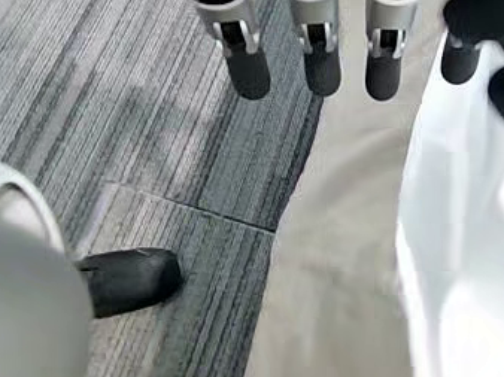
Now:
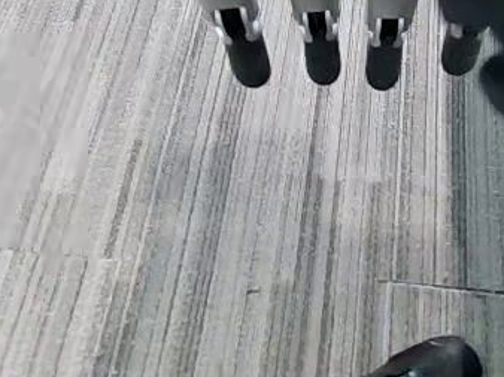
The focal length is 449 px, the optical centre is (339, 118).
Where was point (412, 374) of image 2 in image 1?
[101, 272]
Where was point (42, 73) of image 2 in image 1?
out of view
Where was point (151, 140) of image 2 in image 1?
out of view
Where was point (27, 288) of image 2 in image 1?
out of view
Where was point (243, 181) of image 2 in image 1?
out of view
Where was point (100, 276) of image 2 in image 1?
out of view
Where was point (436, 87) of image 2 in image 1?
hidden
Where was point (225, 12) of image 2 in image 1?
on the gripper
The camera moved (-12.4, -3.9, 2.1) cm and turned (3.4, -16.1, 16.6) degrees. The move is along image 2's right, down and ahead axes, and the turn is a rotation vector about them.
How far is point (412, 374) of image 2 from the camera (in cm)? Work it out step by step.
Match in image 1: (101, 272)
Lens distortion: small
Corrected for the turn = (101, 272) rotated by (-3.4, 16.1, -16.6) degrees = (292, 328)
Shift in x = 292 − 412 = -120 px
Pixels from centre = 292 − 339 = -47 px
Depth = (focal length × move right − pixels from centre × move ahead) ÷ shift = (449 × (-12.4) − (-47) × 2.1) ÷ (-120) = (-5567.6 − (-98.7)) ÷ (-120) = -5468.9 ÷ (-120) = 45.6 cm
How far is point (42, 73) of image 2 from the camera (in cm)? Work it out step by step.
Match in image 1: out of view, so can't triangulate
Depth ≈ 58.8 cm
